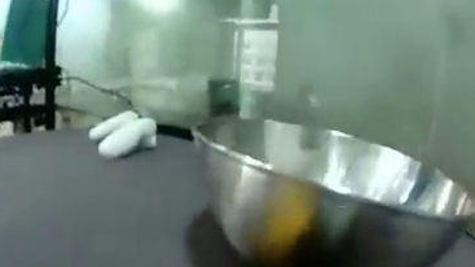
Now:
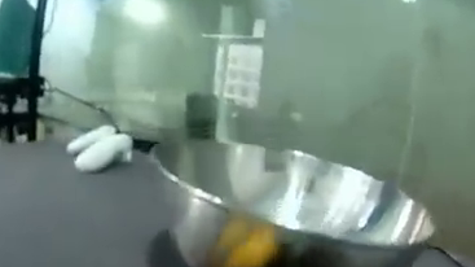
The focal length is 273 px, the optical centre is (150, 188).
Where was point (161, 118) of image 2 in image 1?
[181, 104]
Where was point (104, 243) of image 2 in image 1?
[136, 228]
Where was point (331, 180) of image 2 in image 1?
[370, 160]
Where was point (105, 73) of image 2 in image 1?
[122, 61]
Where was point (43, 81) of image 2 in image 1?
[60, 70]
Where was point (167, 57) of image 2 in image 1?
[185, 42]
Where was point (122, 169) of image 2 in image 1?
[146, 154]
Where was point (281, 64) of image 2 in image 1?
[302, 46]
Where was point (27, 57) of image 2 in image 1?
[43, 47]
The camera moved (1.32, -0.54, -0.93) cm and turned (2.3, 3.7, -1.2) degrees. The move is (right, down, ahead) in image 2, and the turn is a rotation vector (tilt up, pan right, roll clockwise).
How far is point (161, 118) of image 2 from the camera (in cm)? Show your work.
Same point in image 1: (181, 104)
Lens distortion: small
Corrected for the turn = (181, 104) rotated by (-2.3, -3.7, 1.2) degrees = (165, 117)
Disparity in x = 165 - 161 = 4 px, too small to triangulate
Estimated depth: about 75.6 cm
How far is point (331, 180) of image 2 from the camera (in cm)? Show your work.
Same point in image 1: (370, 160)
Lens distortion: too large to triangulate
Estimated depth: about 21.1 cm
